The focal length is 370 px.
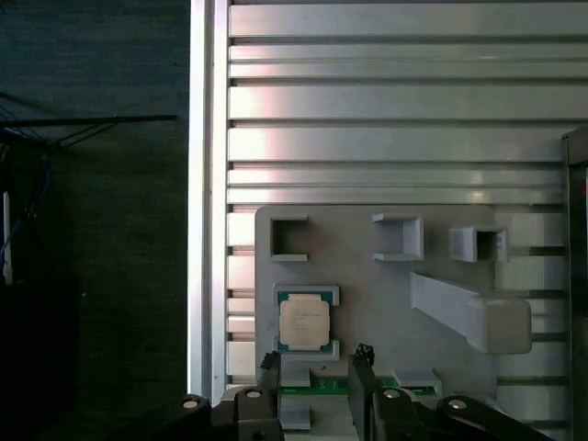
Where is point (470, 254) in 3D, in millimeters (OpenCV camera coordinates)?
(144, 24, 293)

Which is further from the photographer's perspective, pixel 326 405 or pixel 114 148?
pixel 114 148

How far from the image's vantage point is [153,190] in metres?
1.19

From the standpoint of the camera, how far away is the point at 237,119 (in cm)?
34.4

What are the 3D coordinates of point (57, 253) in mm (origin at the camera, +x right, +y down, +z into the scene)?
(-780, 92, 1195)

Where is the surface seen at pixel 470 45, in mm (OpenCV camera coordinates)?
(167, -169, 338)

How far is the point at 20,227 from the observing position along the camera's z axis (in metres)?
1.04

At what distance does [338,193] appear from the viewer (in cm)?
33.9

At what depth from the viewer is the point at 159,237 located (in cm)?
118.3

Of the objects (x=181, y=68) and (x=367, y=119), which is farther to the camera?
(x=181, y=68)

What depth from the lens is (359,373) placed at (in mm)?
134

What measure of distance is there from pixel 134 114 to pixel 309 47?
1036 millimetres

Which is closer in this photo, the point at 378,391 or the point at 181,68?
the point at 378,391

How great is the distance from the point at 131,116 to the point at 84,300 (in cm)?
62.9

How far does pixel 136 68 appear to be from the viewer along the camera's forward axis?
1.21 metres

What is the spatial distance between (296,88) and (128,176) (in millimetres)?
1013

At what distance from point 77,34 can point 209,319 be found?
1323 millimetres

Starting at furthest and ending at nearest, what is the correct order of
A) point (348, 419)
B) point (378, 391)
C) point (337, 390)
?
point (348, 419) > point (337, 390) > point (378, 391)

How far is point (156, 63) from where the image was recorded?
1.20 m

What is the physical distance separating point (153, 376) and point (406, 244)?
1108 millimetres

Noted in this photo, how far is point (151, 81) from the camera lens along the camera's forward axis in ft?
3.95

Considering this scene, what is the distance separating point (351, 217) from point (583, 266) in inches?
8.12

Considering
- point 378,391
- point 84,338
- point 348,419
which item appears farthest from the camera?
point 84,338
